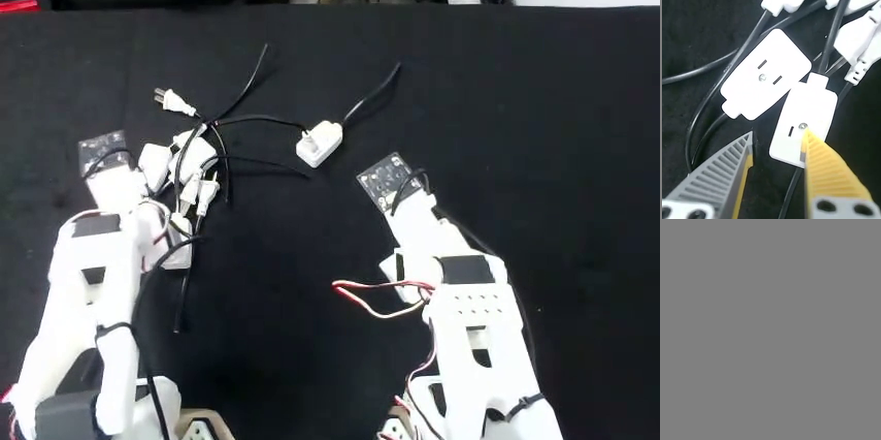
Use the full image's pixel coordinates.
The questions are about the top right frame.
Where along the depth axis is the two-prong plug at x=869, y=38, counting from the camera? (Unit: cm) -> 12.3 centimeters
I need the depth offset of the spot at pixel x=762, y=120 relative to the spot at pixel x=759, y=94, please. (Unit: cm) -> 2.3 centimeters
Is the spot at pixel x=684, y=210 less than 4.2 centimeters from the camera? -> no
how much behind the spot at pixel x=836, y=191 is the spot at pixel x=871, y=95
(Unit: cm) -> 6.2 centimeters
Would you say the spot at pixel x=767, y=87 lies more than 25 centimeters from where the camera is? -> no
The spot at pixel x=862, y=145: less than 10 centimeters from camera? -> no
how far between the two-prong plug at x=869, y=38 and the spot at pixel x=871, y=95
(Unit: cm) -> 4.1 centimeters
